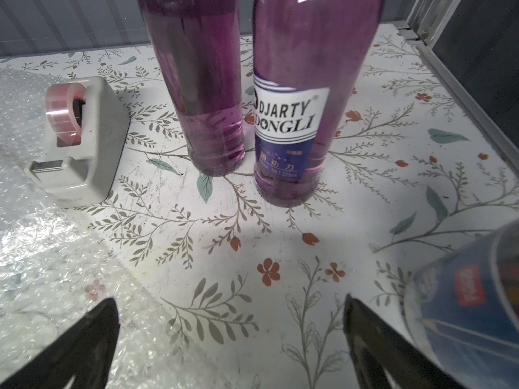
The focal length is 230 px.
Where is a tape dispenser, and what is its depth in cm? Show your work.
Location: (86, 124)
Opposite edges: (60, 206), (97, 76)
Span in the image = √((97 − 60)² + (206 − 76)²) = 135 px
True span ≈ 12.0 cm
Depth = focal length × true span ÷ span in the image = 230 × 12.0 ÷ 135 = 20.4 cm
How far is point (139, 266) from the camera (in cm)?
17.5
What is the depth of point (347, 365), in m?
0.14
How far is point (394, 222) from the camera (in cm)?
17.9
